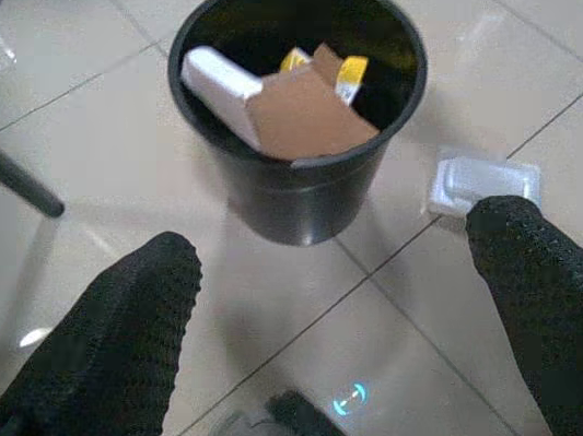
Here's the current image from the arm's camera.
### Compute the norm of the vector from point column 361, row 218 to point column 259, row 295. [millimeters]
roughly 187 millimeters

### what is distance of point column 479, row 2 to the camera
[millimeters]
I'd say 834 millimeters.

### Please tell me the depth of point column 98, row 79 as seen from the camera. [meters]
About 0.774 meters.

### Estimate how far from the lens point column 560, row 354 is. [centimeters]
Somewhere near 6.8 centimeters.

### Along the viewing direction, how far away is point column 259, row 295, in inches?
Point column 259, row 295 sits about 24.1 inches away.

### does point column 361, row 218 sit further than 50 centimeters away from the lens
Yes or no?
Yes.

